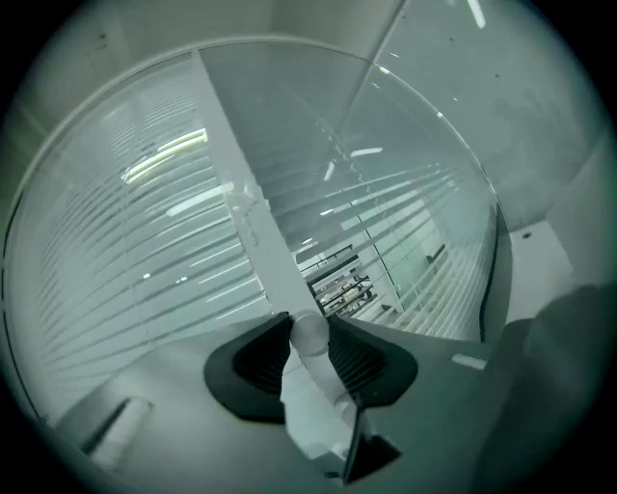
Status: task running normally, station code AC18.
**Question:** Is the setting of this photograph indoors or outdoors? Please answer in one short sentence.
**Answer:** The photograph shows an indoor setting.

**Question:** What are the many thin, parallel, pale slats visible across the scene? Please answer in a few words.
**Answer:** Window blinds

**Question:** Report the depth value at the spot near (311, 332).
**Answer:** roughly 9.9 cm

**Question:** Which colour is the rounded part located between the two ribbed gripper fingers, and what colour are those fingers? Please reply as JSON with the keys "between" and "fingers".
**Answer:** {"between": "white", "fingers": "black"}

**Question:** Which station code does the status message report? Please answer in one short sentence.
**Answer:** The status message reports station code AC18.

